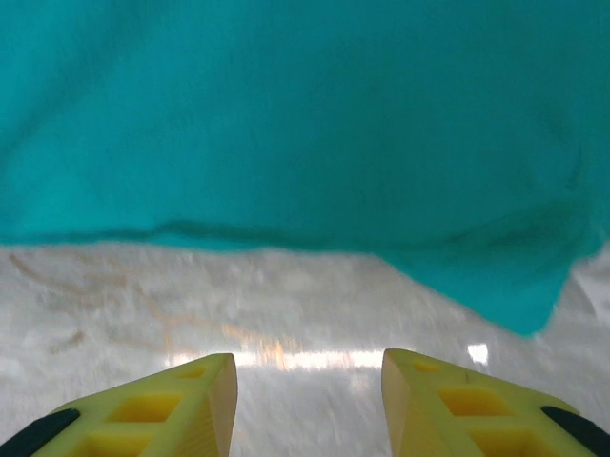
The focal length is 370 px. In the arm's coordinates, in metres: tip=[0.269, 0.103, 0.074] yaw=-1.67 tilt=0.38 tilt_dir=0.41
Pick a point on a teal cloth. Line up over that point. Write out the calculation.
Teal cloth: pixel (429, 135)
Where the gripper would land: (336, 300)
Gap right in the picture ≈ 0.035 m
Gap up in the picture ≈ 0.064 m
Picture right, in the arm's axes = (cos(yaw), sin(yaw)) = (cos(-1.67), sin(-1.67)) = (-0.099, -0.995)
Picture up, in the arm's axes = (-sin(yaw), cos(yaw)) = (0.995, -0.099)
Move = gap right * picture right + gap up * picture up = 0.035 * (-0.099, -0.995) + 0.064 * (0.995, -0.099) = (0.060, -0.041) m
Target = tip + move = (0.269, 0.103) + (0.060, -0.041) = (0.329, 0.062) m
Distance to move = sqrt(0.060^2 + (-0.041)^2) = 0.073 m
Already lined up (within 0.02 m)? 0.073 >= 0.02, so no
